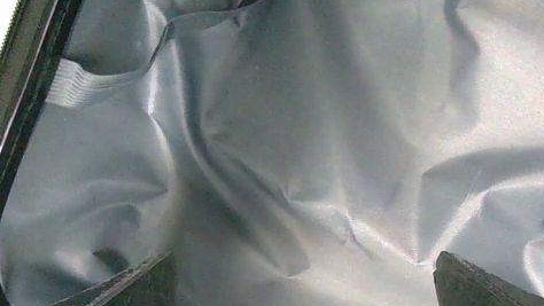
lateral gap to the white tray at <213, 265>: not in frame
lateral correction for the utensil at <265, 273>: not found
